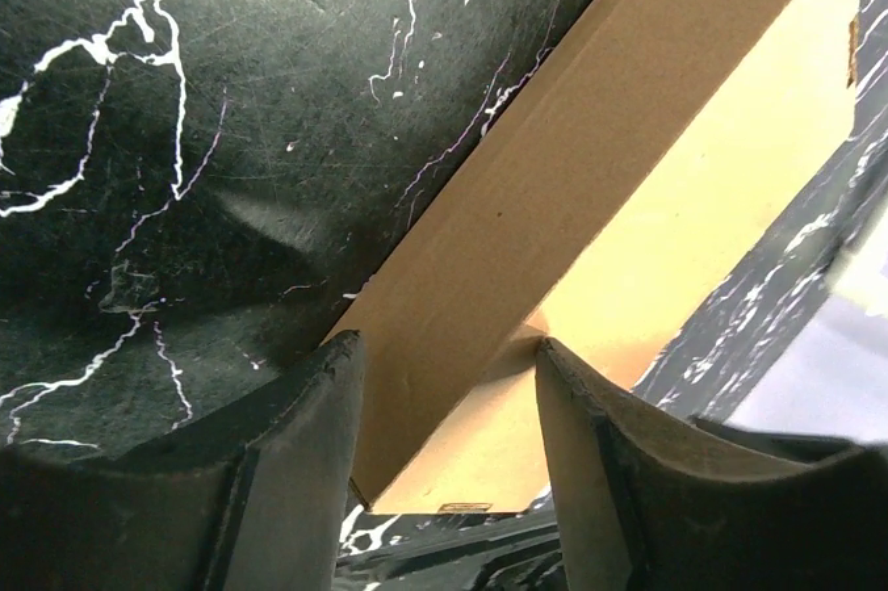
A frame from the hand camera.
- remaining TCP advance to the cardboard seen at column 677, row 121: 1.2 in
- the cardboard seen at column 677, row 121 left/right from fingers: right 2.1 in
